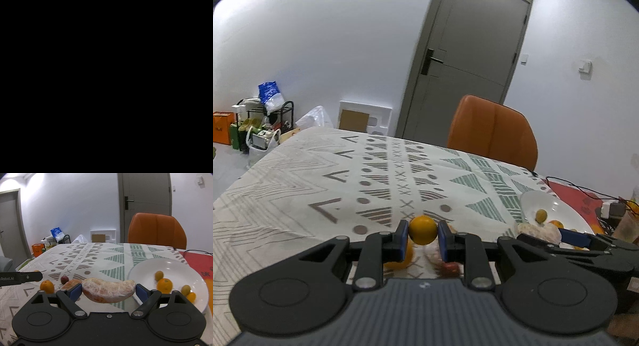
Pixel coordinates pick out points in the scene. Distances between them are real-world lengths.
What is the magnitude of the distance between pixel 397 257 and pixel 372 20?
5.764 feet

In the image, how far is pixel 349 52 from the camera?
1309mm

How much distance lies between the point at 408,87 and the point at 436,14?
70.5 centimetres

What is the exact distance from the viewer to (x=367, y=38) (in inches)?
49.99

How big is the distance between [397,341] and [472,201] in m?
0.327

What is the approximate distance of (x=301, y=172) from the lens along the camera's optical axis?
0.292 metres

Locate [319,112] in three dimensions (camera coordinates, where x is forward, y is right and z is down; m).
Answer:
(1.375, -0.843, -0.530)

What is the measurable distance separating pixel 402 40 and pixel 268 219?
1623mm

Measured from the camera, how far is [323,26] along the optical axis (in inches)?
44.50

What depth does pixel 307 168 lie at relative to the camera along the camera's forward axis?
0.998 feet

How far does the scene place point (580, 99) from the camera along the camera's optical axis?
0.822 m

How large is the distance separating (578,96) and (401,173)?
1.167 m

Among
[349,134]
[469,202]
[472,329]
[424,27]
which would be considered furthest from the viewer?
[424,27]

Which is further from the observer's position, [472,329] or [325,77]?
[325,77]

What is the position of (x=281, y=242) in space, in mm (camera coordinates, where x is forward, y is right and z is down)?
(174, -163, 74)

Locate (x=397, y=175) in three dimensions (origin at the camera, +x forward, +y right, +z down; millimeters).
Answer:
(363, -50, -4)

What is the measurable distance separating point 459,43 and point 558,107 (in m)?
0.949

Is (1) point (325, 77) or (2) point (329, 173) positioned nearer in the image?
(2) point (329, 173)

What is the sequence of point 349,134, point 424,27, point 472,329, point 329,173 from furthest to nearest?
point 424,27 > point 349,134 > point 329,173 > point 472,329

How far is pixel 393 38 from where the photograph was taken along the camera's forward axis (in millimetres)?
1303

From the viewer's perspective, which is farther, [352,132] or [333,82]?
[333,82]

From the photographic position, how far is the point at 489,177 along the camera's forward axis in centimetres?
44.3

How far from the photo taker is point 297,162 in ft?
1.023
